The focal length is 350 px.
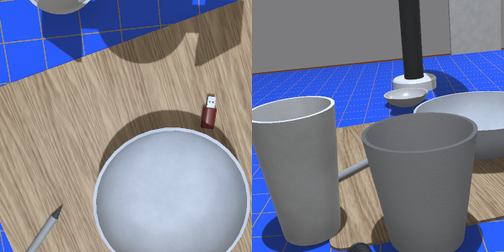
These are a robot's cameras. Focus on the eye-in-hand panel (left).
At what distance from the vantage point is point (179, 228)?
15.36 inches

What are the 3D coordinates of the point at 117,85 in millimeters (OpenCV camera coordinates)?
(-9, -43, 382)

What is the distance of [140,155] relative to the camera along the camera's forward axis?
378 mm

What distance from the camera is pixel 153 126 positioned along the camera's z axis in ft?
1.264

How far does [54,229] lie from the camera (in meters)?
0.405

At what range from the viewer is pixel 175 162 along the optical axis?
38.5 cm

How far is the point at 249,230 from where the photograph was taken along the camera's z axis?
395mm

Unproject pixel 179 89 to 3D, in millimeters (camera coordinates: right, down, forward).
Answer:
(57, -39, 379)

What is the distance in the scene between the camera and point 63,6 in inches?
14.46

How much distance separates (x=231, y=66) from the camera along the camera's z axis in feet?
1.227

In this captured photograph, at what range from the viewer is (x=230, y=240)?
35.0 centimetres
